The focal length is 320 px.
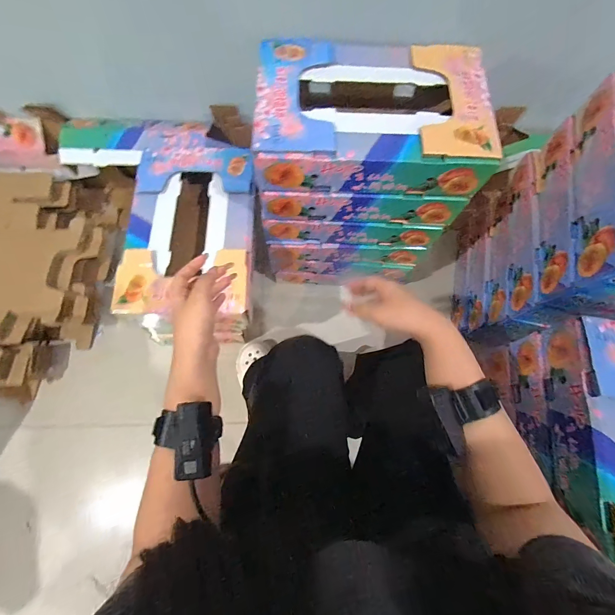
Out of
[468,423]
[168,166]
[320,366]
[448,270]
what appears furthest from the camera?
[448,270]

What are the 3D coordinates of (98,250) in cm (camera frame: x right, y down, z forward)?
(-62.6, -17.2, 97.2)

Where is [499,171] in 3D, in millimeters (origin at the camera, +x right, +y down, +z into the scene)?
(555, -394, 935)

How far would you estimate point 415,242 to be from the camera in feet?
2.450

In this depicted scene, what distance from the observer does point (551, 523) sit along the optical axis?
29.5 cm

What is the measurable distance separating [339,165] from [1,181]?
1.069 m

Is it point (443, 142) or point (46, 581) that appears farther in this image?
point (46, 581)

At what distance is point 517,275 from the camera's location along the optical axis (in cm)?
73.2

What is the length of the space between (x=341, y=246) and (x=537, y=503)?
1.951 feet

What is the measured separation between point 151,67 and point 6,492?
1.296 metres

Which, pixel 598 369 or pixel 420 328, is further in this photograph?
pixel 598 369

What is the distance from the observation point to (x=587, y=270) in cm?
52.8

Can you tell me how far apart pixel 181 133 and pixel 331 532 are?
3.164 feet

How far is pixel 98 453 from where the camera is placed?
32.96 inches

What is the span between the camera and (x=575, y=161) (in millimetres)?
622

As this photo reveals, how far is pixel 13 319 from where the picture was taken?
86.9 cm

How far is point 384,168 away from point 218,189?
0.358 metres

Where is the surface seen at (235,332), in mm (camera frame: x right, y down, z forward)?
(-191, 66, 864)

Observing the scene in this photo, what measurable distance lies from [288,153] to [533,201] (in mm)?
587

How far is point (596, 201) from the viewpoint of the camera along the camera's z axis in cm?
54.5

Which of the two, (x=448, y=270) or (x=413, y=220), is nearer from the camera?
(x=413, y=220)

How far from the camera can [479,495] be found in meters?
0.324

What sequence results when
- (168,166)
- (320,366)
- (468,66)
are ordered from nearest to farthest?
(320,366)
(468,66)
(168,166)
